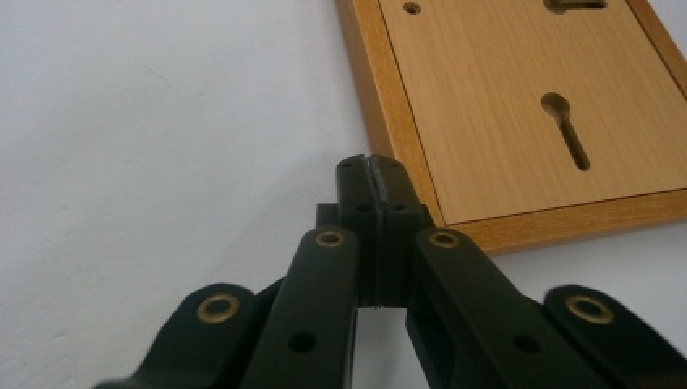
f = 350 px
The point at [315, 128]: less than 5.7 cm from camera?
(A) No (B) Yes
(A) No
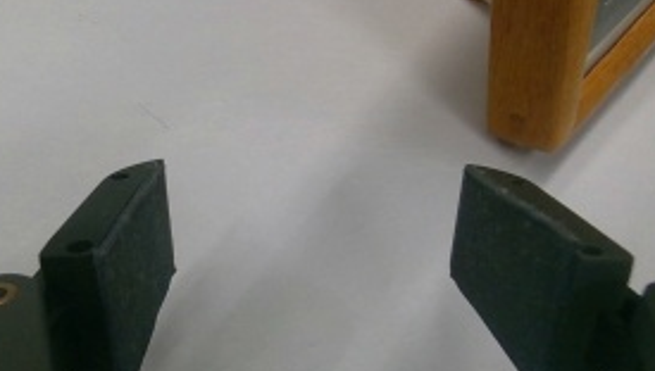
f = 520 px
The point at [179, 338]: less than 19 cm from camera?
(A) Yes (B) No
(A) Yes
